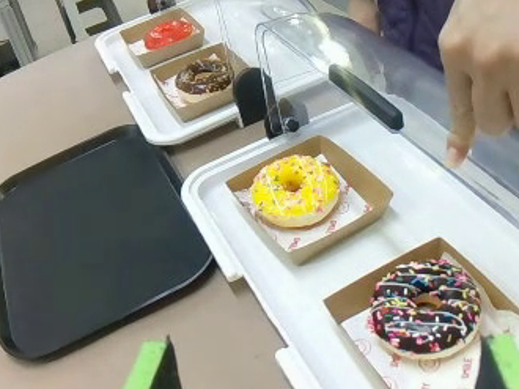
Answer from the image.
If the wrist camera rolled 180 degrees about its lens axis, on which side of the sprinkled chocolate donut near (425, 304) would the yellow donut near (296, 189) appear, right or left? Answer in JSON.
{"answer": "right"}
A guess about which side of the sprinkled chocolate donut near (425, 304) the yellow donut near (296, 189) is on turned out correct. Which side was guessed, right or left? Answer in JSON.
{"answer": "left"}
Which side of the black tray near (93, 237) do I nudge, left or right, so it ends up farther from the middle of the image? Answer in JSON.
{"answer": "right"}
